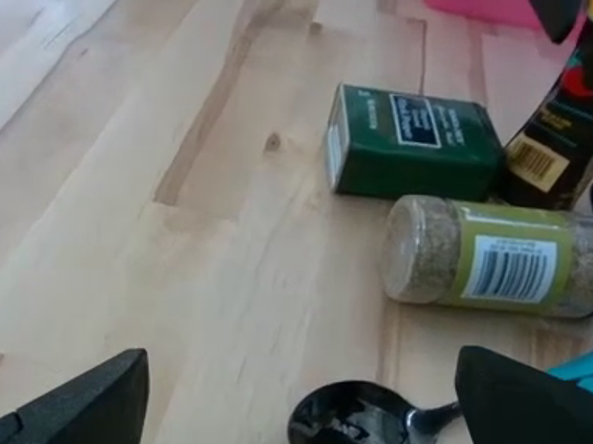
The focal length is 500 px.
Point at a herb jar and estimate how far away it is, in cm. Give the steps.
Position in the image: (561, 265)
Endpoints: (518, 311), (528, 209)
Apparent size = sqrt((528 - 518)^2 + (311 - 209)^2) = 102 px
True size ≈ 4.1 cm
Distance from the camera = focal length * true size / apparent size = 500 * 4.1 / 102 = 20.1 cm
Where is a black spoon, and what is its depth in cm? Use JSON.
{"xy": [363, 437], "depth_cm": 15.8}
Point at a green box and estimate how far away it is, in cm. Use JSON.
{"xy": [411, 144], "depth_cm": 24.3}
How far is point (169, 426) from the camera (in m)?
0.179
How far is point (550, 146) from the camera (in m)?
0.232
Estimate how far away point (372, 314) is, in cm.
21.8
